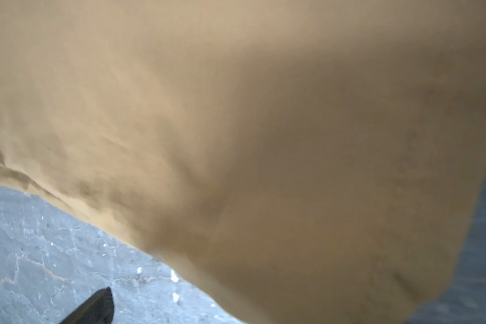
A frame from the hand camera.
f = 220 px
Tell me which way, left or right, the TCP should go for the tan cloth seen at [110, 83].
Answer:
left
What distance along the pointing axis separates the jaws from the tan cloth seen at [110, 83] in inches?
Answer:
2.5
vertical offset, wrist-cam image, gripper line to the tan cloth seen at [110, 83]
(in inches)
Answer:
up 2.9
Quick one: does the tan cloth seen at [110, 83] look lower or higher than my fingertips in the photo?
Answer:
higher
